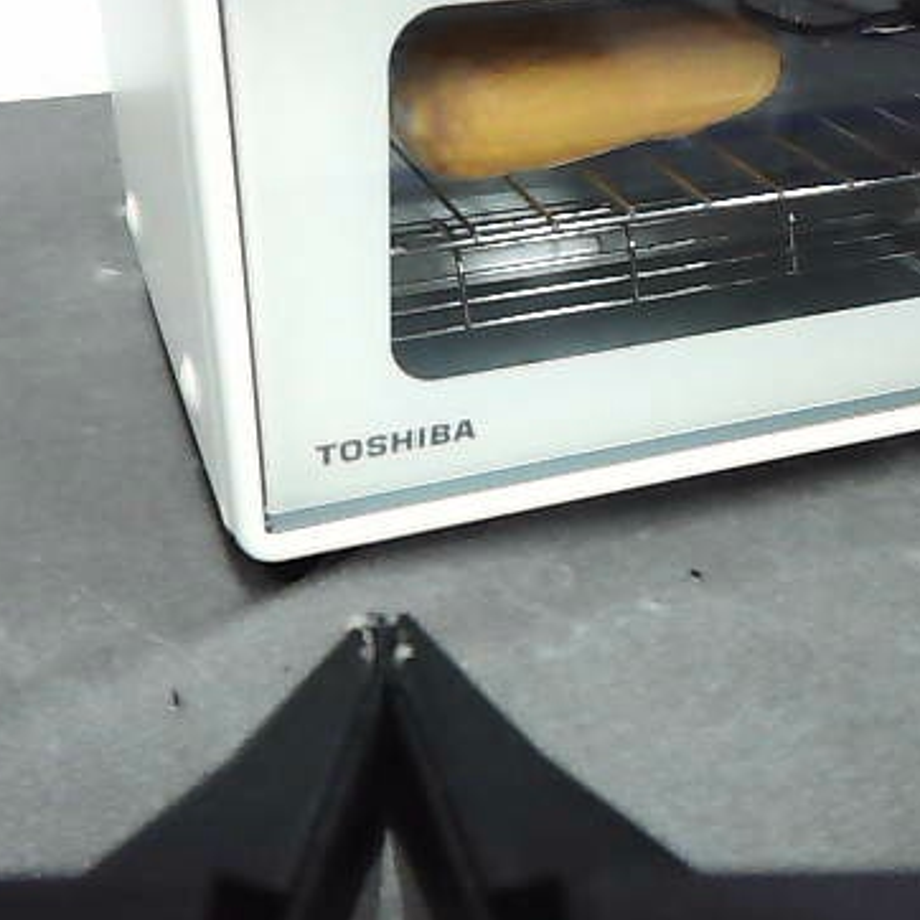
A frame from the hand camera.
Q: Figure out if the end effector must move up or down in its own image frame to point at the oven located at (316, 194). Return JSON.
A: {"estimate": "up"}
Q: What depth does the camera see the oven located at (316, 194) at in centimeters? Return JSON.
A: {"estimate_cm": 25.0}
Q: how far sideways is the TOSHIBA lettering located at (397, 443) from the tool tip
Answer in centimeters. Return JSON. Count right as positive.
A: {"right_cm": 0.2}
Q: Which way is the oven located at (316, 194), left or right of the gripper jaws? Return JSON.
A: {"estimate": "left"}
